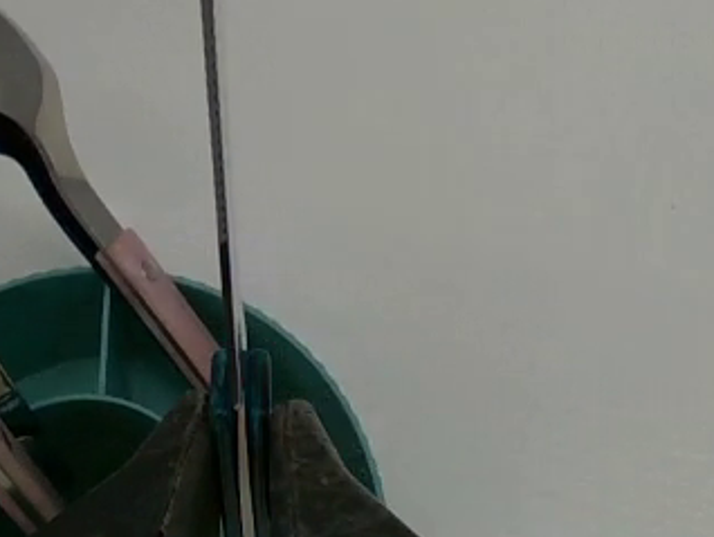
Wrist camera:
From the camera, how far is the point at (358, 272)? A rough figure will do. 35 cm
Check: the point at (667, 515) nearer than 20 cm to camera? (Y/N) N
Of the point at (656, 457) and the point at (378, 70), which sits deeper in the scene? The point at (378, 70)
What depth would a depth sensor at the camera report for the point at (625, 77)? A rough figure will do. 41 cm
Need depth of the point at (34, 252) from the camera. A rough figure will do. 33 cm
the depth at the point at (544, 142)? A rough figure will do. 39 cm
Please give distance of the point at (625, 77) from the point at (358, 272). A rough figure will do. 16 cm
